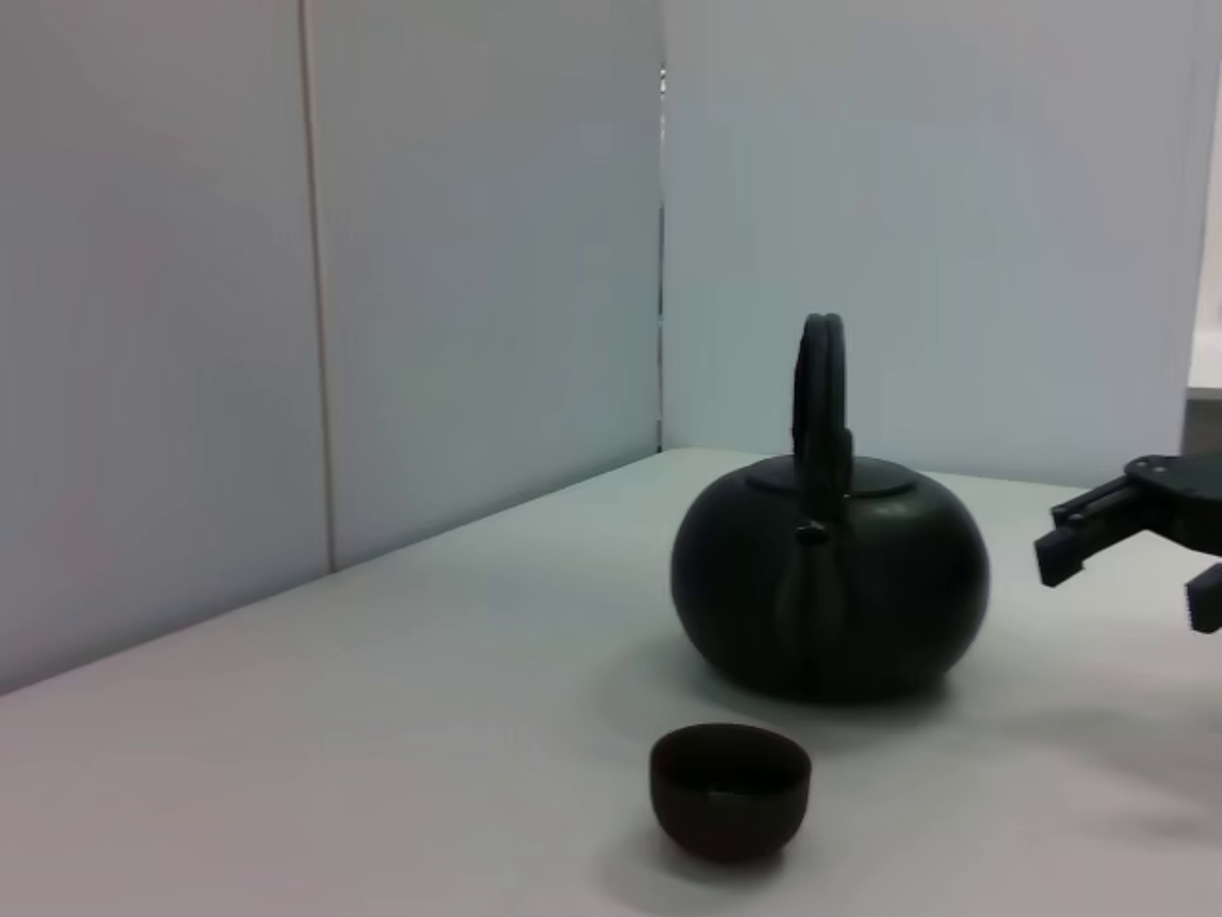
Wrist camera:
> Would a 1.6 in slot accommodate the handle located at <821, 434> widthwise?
Yes
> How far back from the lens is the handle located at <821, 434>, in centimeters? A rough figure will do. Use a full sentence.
The handle located at <821, 434> appears at a camera distance of 45 cm.
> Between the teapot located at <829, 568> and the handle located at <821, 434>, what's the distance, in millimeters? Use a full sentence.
Measured in 3D, the distance from the teapot located at <829, 568> to the handle located at <821, 434> is 63 mm.
